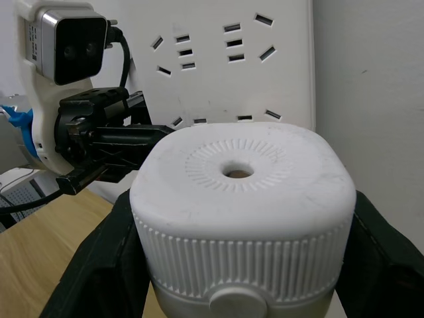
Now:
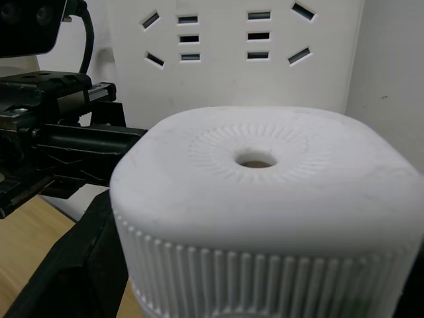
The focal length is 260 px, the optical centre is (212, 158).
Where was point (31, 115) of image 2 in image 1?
[88, 122]
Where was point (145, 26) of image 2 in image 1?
[155, 48]
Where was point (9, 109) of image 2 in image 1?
[74, 119]
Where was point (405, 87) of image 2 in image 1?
[378, 58]
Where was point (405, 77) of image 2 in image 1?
[377, 50]
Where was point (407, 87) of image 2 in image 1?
[380, 59]
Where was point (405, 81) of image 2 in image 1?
[378, 54]
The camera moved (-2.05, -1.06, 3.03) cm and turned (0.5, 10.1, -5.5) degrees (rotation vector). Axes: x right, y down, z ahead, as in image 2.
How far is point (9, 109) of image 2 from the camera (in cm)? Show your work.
In image 1: (74, 119)
Lens distortion: small
Corrected for the turn = (74, 119) rotated by (-0.5, -10.1, 5.5) degrees = (14, 100)
Disparity in y = 100 − 109 = -9 px, too small to triangulate
Depth by eye ≈ 10.3 cm
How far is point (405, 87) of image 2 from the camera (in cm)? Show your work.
In image 1: (378, 58)
Lens distortion: small
Corrected for the turn = (378, 58) rotated by (-0.5, -10.1, 5.5) degrees = (327, 82)
Disparity in x = 327 − 405 = -78 px
Pixels from centre = 327 − 212 = 115 px
Depth = (focal length × move right − pixels from centre × move ahead) ÷ disparity = (260 × (-2.05) − 115 × 3.03) ÷ (-78) = (-533 − 348.45) ÷ (-78) = -881.45 ÷ (-78) = 11.3 cm
